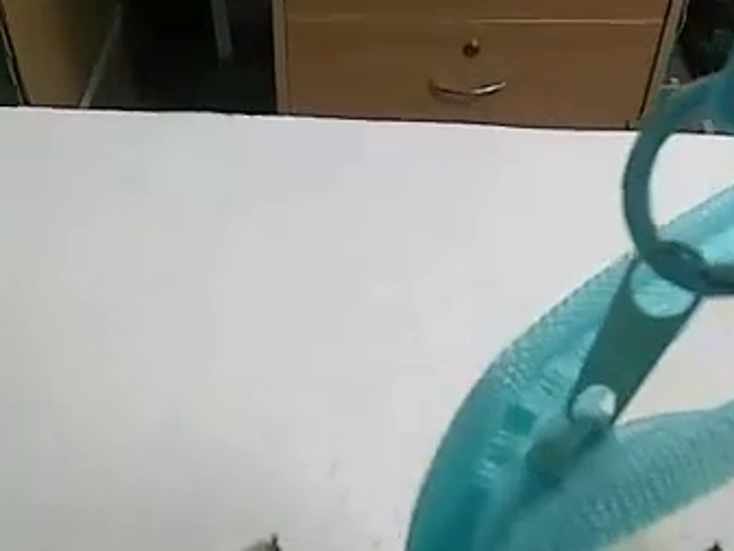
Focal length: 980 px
- What's the depth of the surface at (345, 271) in this frame? Answer in centimetres.
- Approx. 47.0 cm.
- Let me know the depth of the surface at (90, 401). Answer in centimetres.
- Approx. 40.6 cm.
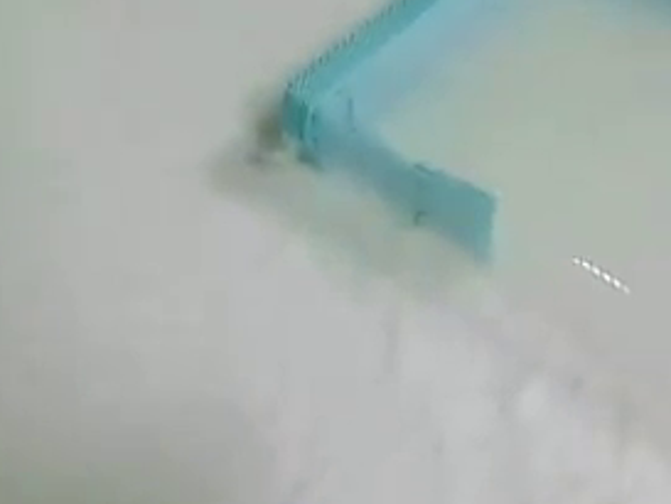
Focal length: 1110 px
- What's the depth of the surface at (355, 340) in this frame? Answer in centimetres.
- Approx. 26.7 cm.
- Let me know the depth of the surface at (419, 288). Answer in centimetres.
- Approx. 27.5 cm.
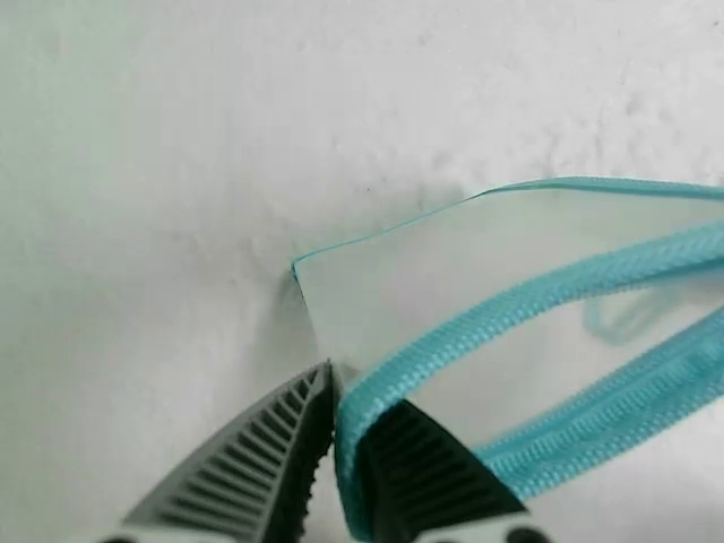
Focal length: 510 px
- What's the depth of the surface at (584, 151) in this frame? Answer in centimetres.
- Approx. 30.7 cm.
- Let me know the depth of the surface at (531, 36). Answer in centimetres.
- Approx. 32.3 cm.
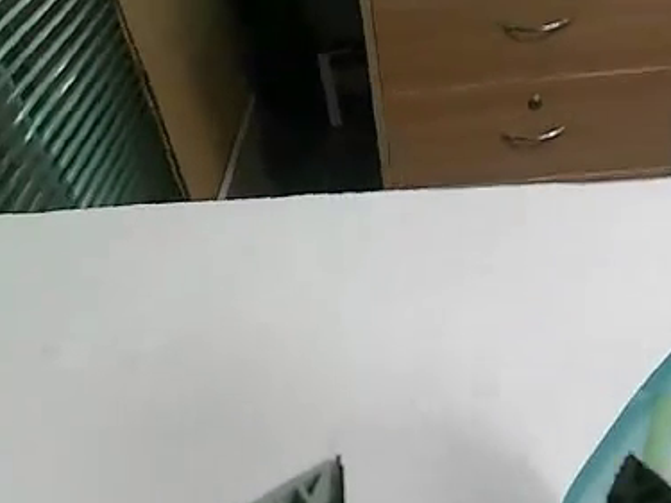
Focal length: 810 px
- What's the depth of the surface at (356, 228) in this frame? Answer in centimetres.
- Approx. 55.0 cm.
- Let me know the depth of the surface at (451, 244). Answer in centimetres.
- Approx. 52.0 cm.
